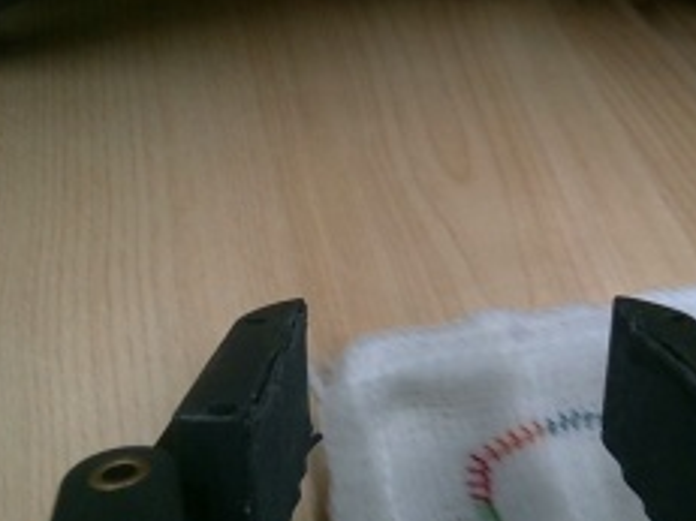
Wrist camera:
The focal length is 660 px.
Question: please estimate depth for the cloth at pixel (429, 377)
No need to be exact. Spell it out.
Answer: five inches

Question: Along the viewing direction, how far away is point (607, 323)? No need to be exact. Spell it out.
Answer: five inches

Question: Range to point (441, 368)? No need to be exact. Spell it out.
Answer: five inches

Question: From where the camera sits, does point (109, 206) lie nearer than point (586, 486)?
Answer: no

